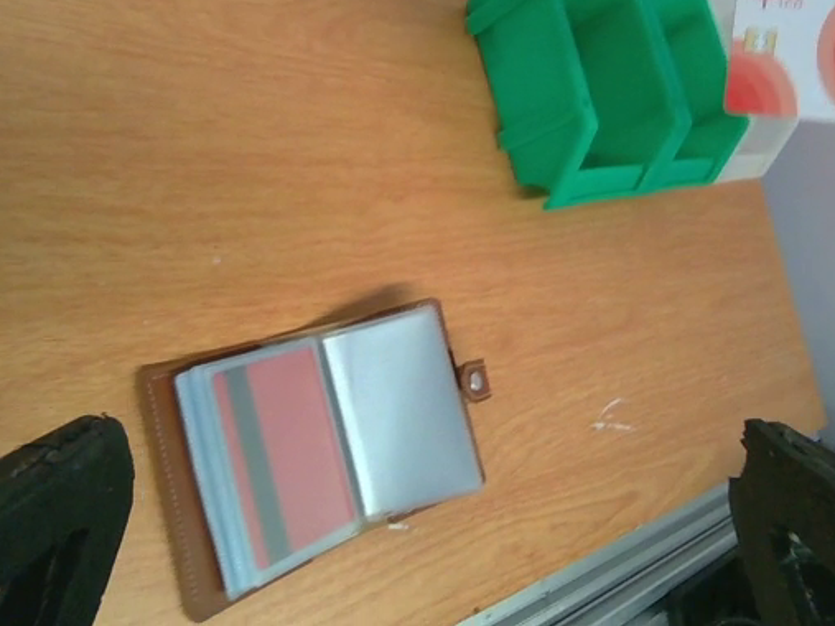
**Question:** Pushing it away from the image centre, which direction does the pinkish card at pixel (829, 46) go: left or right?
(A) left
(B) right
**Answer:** (B) right

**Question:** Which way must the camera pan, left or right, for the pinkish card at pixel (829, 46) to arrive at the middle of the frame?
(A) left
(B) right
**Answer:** (B) right

